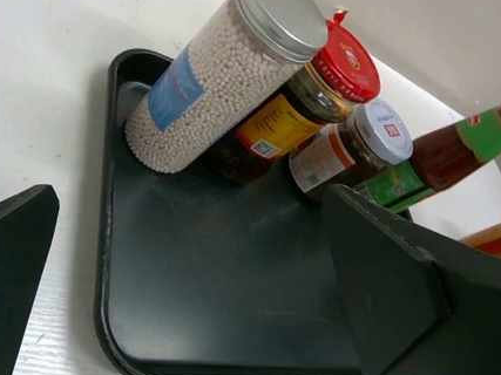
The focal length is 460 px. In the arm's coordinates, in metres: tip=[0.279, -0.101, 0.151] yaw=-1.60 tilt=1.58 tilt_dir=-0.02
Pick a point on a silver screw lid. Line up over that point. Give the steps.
Silver screw lid: pixel (286, 11)
Where the gripper would land: (35, 318)
Error right in the image ≈ 0.050 m
Error up in the image ≈ 0.130 m
Image right, in the arm's axes = (cos(yaw), sin(yaw)) = (cos(-1.60), sin(-1.60)) = (-0.029, -1.000)
Image up, in the arm's axes = (-sin(yaw), cos(yaw)) = (1.000, -0.029)
Move = error right * image right + error up * image up = 0.050 * (-0.029, -1.000) + 0.130 * (1.000, -0.029) = (0.129, -0.054) m
New position = tip + move = (0.279, -0.101) + (0.129, -0.054) = (0.408, -0.155) m
Length of the move = sqrt(0.129^2 + (-0.054)^2) = 0.140 m
Already lined up (within 0.02 m)? 0.140 >= 0.02, so no
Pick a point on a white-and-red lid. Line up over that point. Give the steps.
White-and-red lid: pixel (386, 130)
Where the gripper would land: (35, 318)
Error right in the image ≈ 0.216 m
Error up in the image ≈ 0.167 m
Image right, in the arm's axes = (cos(yaw), sin(yaw)) = (cos(-1.60), sin(-1.60)) = (-0.029, -1.000)
Image up, in the arm's axes = (-sin(yaw), cos(yaw)) = (1.000, -0.029)
Move = error right * image right + error up * image up = 0.216 * (-0.029, -1.000) + 0.167 * (1.000, -0.029) = (0.161, -0.221) m
New position = tip + move = (0.279, -0.101) + (0.161, -0.221) = (0.440, -0.322) m
Length of the move = sqrt(0.161^2 + (-0.221)^2) = 0.273 m
Already lined up (within 0.02 m)? 0.273 >= 0.02, so no
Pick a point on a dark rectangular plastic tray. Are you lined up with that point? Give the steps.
Dark rectangular plastic tray: pixel (222, 292)
Where the gripper would land: (35, 318)
Error right in the image ≈ 0.121 m
Error up in the image ≈ 0.043 m
Image right, in the arm's axes = (cos(yaw), sin(yaw)) = (cos(-1.60), sin(-1.60)) = (-0.029, -1.000)
Image up, in the arm's axes = (-sin(yaw), cos(yaw)) = (1.000, -0.029)
Move = error right * image right + error up * image up = 0.121 * (-0.029, -1.000) + 0.043 * (1.000, -0.029) = (0.039, -0.122) m
New position = tip + move = (0.279, -0.101) + (0.039, -0.122) = (0.318, -0.223) m
Length of the move = sqrt(0.039^2 + (-0.122)^2) = 0.128 m
Lined up (within 0.02 m)? 0.128 >= 0.02, so no
